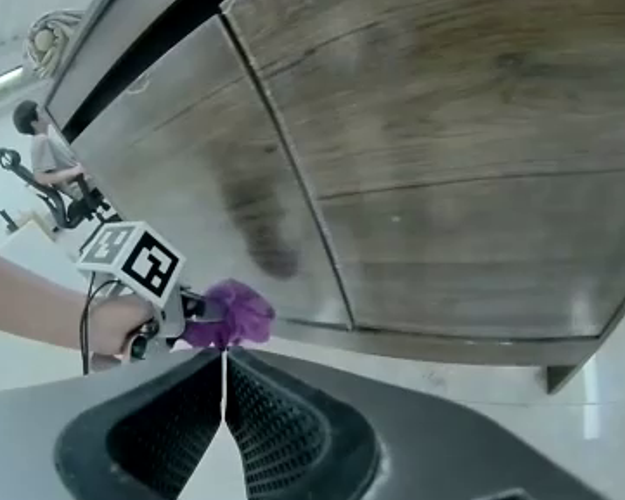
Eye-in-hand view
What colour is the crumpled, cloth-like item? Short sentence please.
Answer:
The crumpled item is purple.
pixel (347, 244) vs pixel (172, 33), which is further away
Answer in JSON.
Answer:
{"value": "pixel (347, 244)"}
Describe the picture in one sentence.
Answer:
A wrist or hand-held gripper camera looks over a wood-grain piece of furniture while a hand holds another device with black-and-white markers and a purple cloth-like item at its tip, with a person in the background.
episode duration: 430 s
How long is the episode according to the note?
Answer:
430 seconds
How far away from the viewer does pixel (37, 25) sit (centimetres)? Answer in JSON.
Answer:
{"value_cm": 13.1}
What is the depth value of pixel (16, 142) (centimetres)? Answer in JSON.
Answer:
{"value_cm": 227.5}
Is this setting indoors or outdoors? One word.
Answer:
Indoors
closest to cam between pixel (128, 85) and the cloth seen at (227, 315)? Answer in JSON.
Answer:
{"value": "pixel (128, 85)"}
